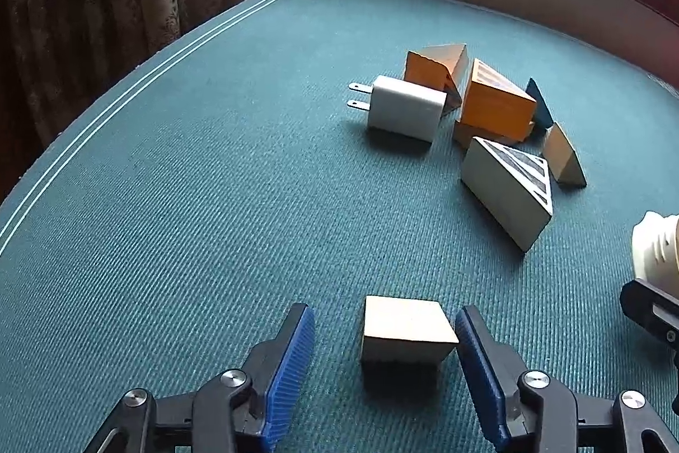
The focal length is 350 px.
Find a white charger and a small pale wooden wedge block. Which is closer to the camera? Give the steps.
White charger: pixel (398, 106), depth ≈ 19.1 cm
Small pale wooden wedge block: pixel (402, 331), depth ≈ 10.8 cm
Depths: 10.8 < 19.1
Closer: small pale wooden wedge block
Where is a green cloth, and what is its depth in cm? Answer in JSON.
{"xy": [221, 190], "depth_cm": 16.4}
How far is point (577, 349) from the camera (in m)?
0.13
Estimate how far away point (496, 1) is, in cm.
50.8
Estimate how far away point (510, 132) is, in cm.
19.7
